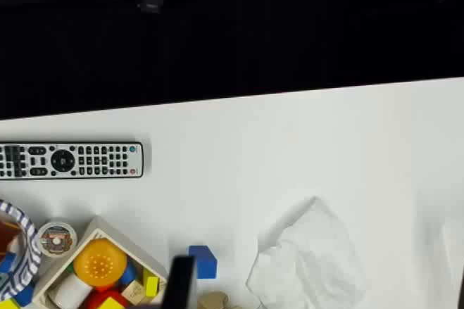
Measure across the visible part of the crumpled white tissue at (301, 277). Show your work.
Physical size ≈ 18.0 cm
Endpoints: (260, 305), (352, 244)
Apparent size = √((352 − 260)² + (305 − 244)²) = 110 px
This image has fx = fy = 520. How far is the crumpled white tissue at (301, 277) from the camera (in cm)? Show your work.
Depth = focal length × physical size / apparent size = 520 × 18.0 / 110 = 85.1 cm
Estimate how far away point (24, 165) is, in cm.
65.1
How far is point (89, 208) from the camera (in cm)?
70.4
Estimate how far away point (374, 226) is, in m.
0.843
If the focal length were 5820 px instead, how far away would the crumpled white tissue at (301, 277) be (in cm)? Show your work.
Depth = focal length × physical size / apparent size = 5820 × 18.0 / 110 = 952.4 cm
